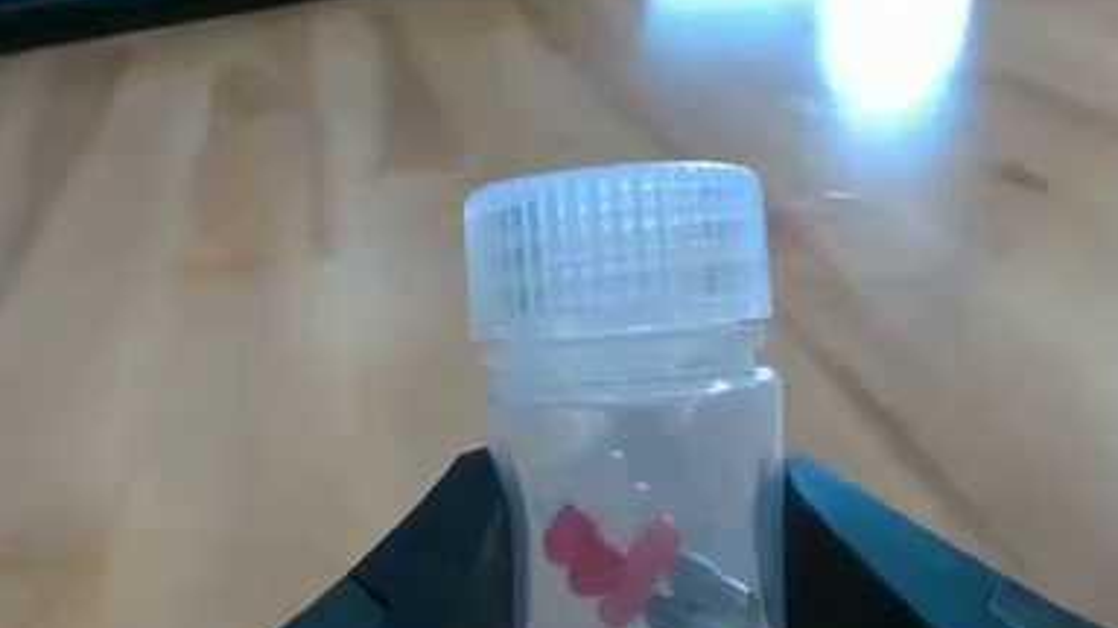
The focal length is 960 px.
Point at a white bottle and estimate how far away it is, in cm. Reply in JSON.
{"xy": [617, 252], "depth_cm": 9.0}
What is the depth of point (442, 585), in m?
0.074
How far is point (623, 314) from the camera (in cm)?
9.0
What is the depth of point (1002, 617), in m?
0.070
